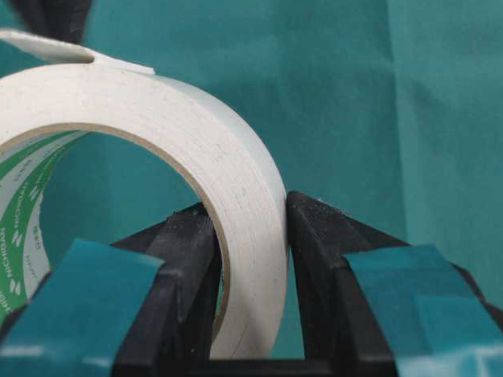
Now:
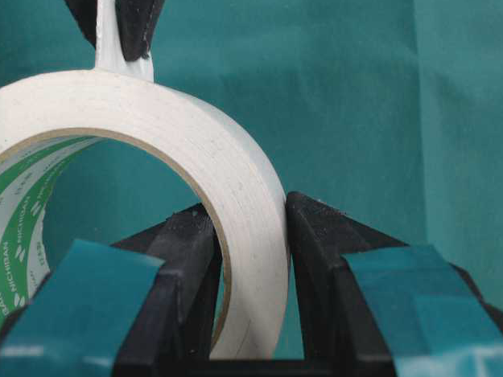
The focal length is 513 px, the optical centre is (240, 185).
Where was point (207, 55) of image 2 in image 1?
[187, 68]
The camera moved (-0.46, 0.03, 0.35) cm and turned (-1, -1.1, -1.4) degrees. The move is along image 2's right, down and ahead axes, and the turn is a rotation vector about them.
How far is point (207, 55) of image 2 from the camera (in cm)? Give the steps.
Match in image 1: (187, 68)
Lens distortion: small
With the camera's turn undone = (187, 68) rotated by (1, 1.1, 1.4) degrees = (200, 58)
Shift in x = 200 − 207 = -7 px, too small to triangulate
Estimated depth ≈ 29.5 cm
